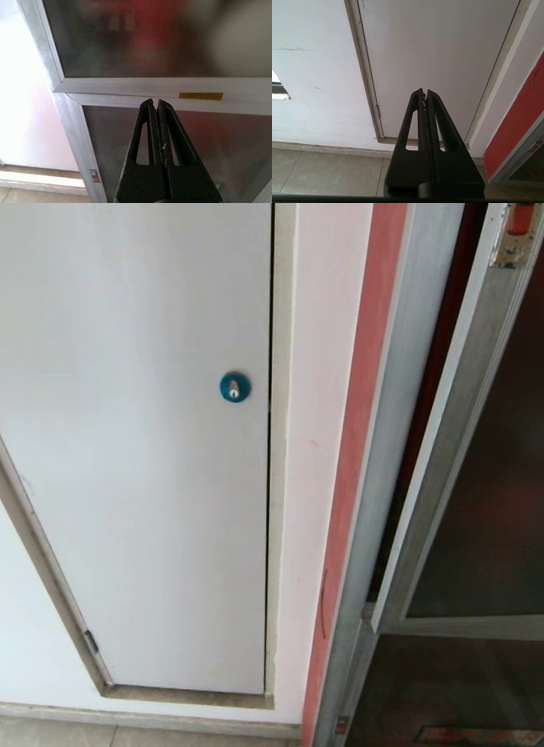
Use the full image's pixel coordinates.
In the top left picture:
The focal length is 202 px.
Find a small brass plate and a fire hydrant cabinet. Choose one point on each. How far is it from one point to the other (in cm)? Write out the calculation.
Small brass plate: at (201, 96), depth ≈ 42.3 cm
Fire hydrant cabinet: at (218, 84), depth ≈ 39.9 cm
Difference in the image plane ≈ 3.4 cm
Depth difference = 42.3 - 39.9 = 2.4 cm
Total distance = √(difference in the image plane² + depth difference²) = √(3.4² + 2.4²) = 4.2 cm
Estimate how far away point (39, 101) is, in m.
0.789
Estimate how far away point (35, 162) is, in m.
1.101
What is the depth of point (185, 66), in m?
0.389
